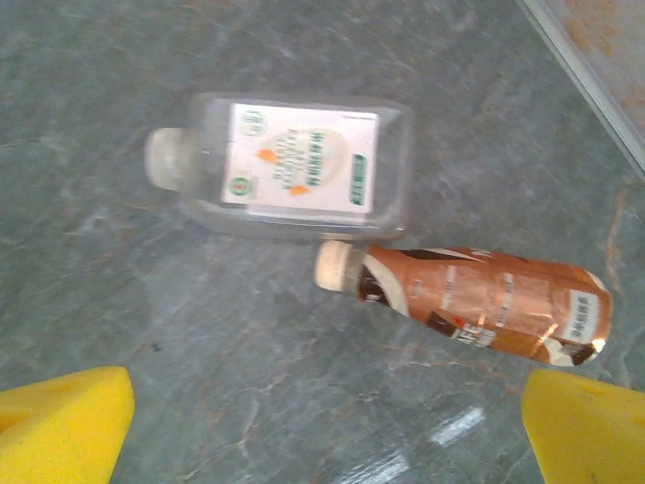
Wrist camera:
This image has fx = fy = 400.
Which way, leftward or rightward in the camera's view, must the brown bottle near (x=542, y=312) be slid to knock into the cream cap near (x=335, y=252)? leftward
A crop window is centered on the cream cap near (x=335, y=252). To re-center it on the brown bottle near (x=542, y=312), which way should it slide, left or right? right
